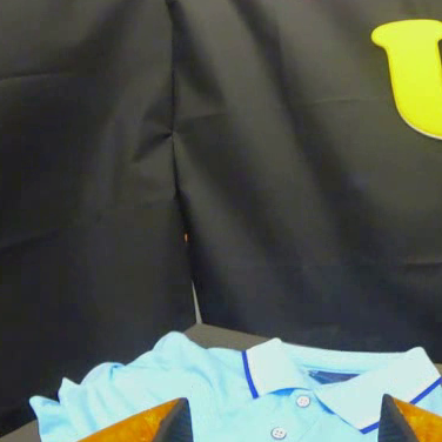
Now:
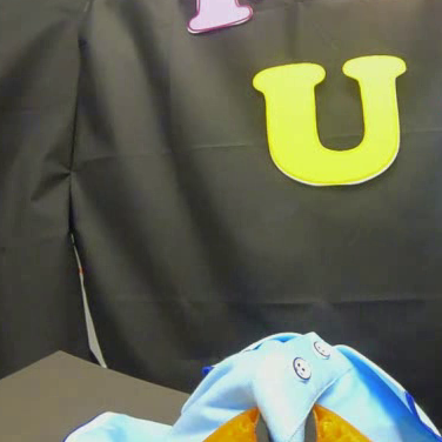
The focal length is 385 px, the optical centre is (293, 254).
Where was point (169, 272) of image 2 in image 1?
[291, 235]
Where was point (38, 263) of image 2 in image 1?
[141, 231]
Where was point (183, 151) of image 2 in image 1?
[303, 106]
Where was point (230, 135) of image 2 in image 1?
[352, 89]
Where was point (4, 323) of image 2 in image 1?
[102, 298]
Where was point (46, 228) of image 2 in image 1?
[149, 191]
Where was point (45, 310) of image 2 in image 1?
[148, 282]
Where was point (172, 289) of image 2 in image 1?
[294, 254]
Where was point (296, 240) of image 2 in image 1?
[430, 198]
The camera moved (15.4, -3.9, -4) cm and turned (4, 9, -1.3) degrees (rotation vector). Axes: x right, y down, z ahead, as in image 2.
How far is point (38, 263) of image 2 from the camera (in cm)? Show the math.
Match in image 1: (141, 231)
Lens distortion: too large to triangulate
Depth ≈ 75.6 cm
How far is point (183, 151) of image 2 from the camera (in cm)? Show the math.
Match in image 1: (303, 106)
Lens distortion: too large to triangulate
Depth ≈ 81.3 cm
